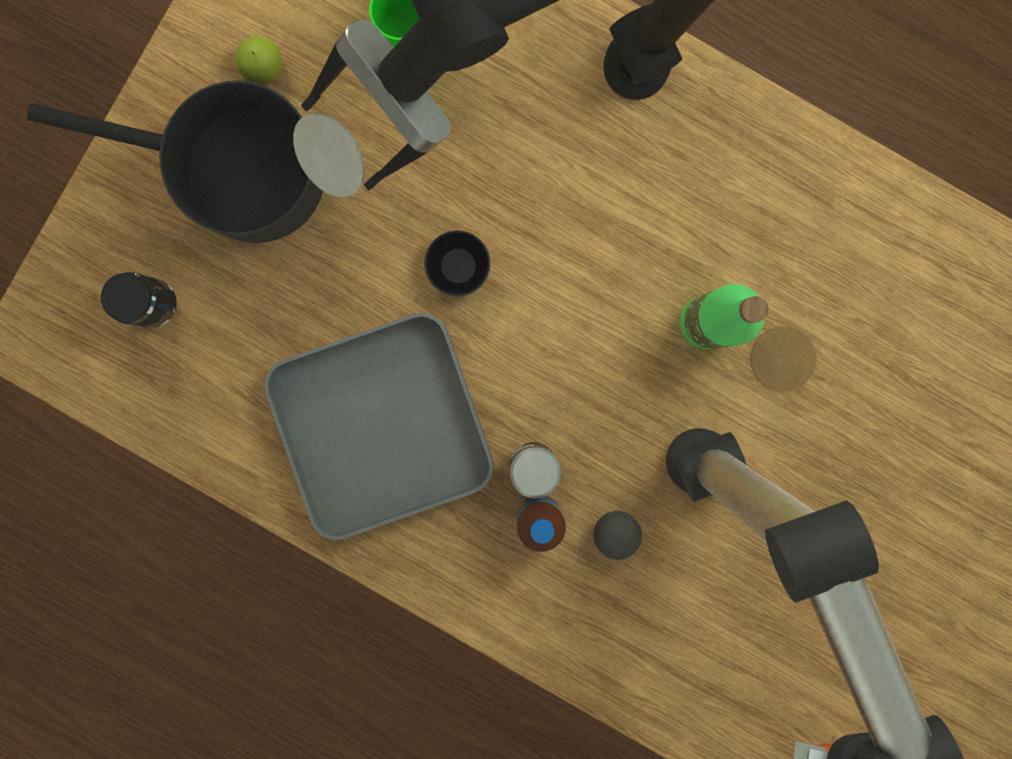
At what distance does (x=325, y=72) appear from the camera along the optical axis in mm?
1199

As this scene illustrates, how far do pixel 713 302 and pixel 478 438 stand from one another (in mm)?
395

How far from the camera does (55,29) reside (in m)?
2.394

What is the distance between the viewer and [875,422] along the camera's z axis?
5.121 feet

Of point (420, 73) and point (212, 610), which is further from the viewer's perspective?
point (212, 610)

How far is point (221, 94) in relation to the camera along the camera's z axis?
148.0cm

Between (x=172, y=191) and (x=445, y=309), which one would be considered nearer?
(x=172, y=191)

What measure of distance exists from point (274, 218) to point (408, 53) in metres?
0.523

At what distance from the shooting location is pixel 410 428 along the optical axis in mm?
1558

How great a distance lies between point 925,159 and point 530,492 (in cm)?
143.2

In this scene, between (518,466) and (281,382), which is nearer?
(518,466)

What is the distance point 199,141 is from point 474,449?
0.576m

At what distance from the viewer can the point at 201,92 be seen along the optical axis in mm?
1448

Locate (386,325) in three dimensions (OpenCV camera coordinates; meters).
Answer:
(-0.162, -0.073, 1.517)

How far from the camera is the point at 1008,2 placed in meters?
2.394

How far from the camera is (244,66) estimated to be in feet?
4.941

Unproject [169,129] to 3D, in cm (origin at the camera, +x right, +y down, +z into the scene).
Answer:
(-43.8, -32.5, 145.0)
